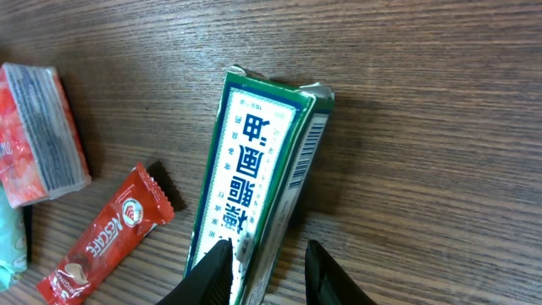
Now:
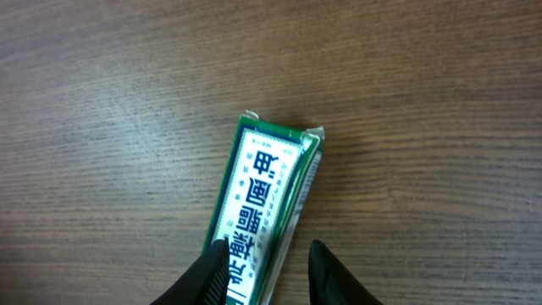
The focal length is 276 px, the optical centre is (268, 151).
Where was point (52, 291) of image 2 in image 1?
[142, 51]
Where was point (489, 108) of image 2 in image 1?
out of view
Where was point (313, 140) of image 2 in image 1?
moved
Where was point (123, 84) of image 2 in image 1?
out of view
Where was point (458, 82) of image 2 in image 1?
out of view
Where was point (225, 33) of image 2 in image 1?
out of view
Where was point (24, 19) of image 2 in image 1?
out of view
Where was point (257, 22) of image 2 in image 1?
out of view
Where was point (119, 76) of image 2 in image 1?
out of view
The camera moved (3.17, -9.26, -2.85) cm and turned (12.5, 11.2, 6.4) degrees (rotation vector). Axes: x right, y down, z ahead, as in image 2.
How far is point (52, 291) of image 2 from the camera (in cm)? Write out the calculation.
Match in image 1: (142, 51)
Lens distortion: small
Without the rotation = (142, 51) rotated by (-12.5, -11.2, -6.4) degrees = (70, 126)
Parallax in y = 126 − 291 = -165 px
Pixels from centre = 126 − 151 = -25 px
Depth = (focal length × move down − pixels from centre × move ahead) ÷ parallax = (276 × (-9.26) − (-25) × (-2.85)) ÷ (-165) = (-2555.76 − 71.25) ÷ (-165) = -2627.01 ÷ (-165) = 15.9 cm
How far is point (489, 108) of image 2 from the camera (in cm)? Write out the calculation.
Match in image 1: out of view, so can't triangulate
Estimated depth ≈ 11.0 cm
